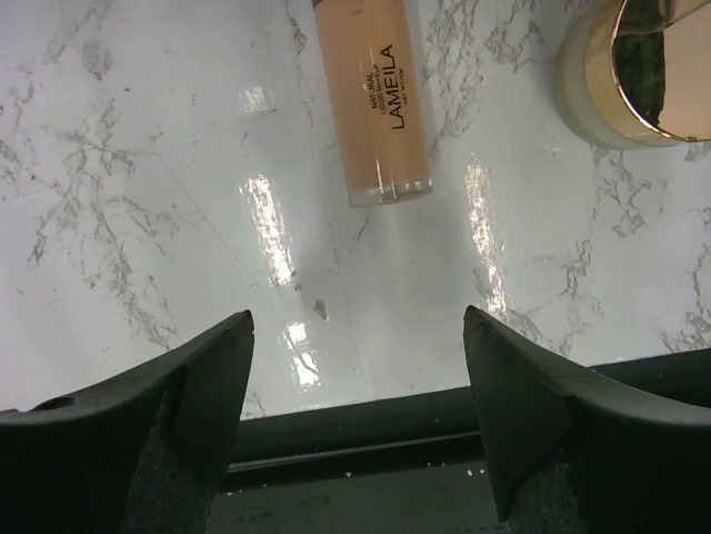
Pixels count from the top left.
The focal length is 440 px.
- Estimate depth: the point at (149, 386).
- About 8.5cm.
- Estimate the camera's range to the point at (564, 428).
- Depth: 7.6cm.
- From where this photo was taken, how far away is the point at (563, 417)?
- 7.6cm from the camera.
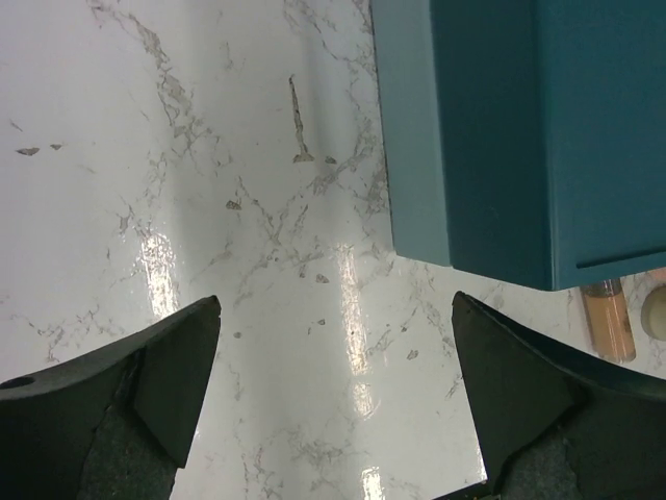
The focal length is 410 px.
- Estimate depth: the point at (443, 400).
- About 35.9cm.
- Estimate the camera's range to the point at (638, 43).
- Depth: 17.8cm.
- From where this photo was taken, how far away is the point at (155, 38)?
- 26.6cm from the camera.
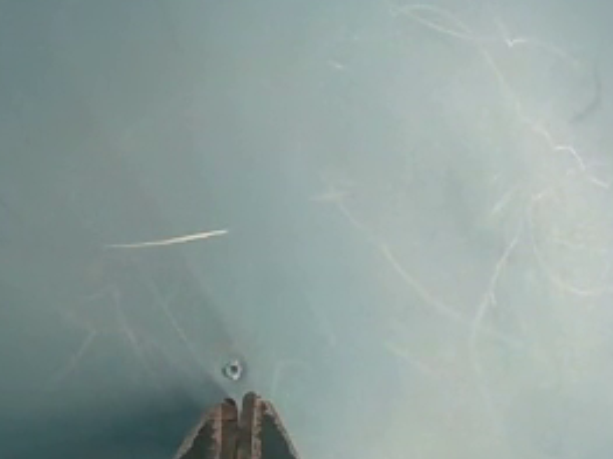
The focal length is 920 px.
- Estimate depth: the point at (329, 392).
- About 15.6cm.
- Estimate the camera's range to the point at (248, 436).
- Depth: 12.0cm.
- From where this photo was taken, how far away is the point at (353, 332)?
- 15.9cm from the camera.
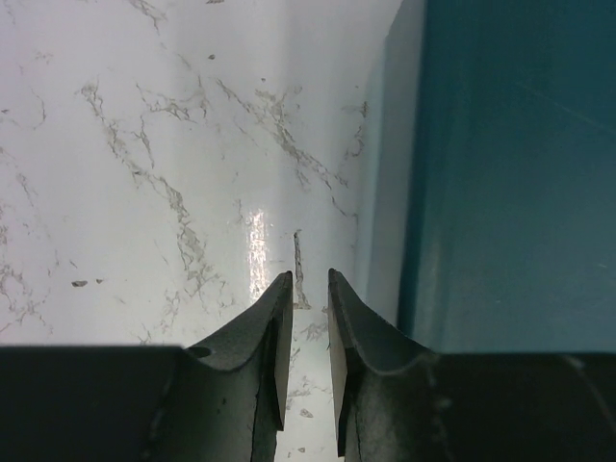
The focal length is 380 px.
- Estimate depth: the point at (397, 133).
- About 26.7cm.
- Estimate the camera's range to the point at (329, 127).
- Depth: 27.1cm.
- From where this photo was taken, how far away is the point at (32, 236)?
- 28.9cm from the camera.
